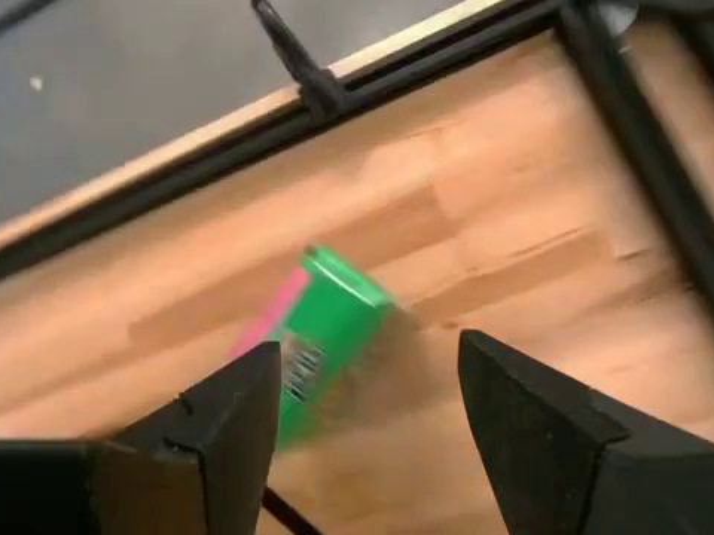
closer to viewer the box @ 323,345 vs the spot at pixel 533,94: the box @ 323,345
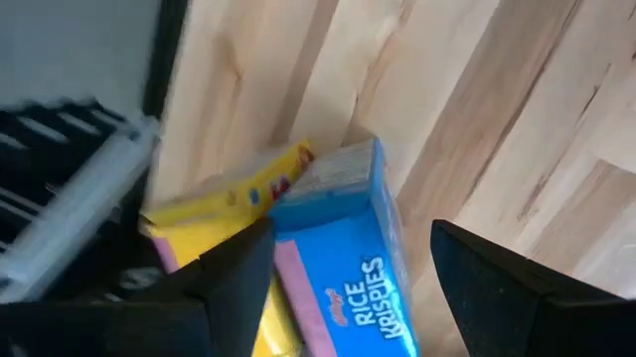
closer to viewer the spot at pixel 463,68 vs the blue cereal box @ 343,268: the blue cereal box @ 343,268
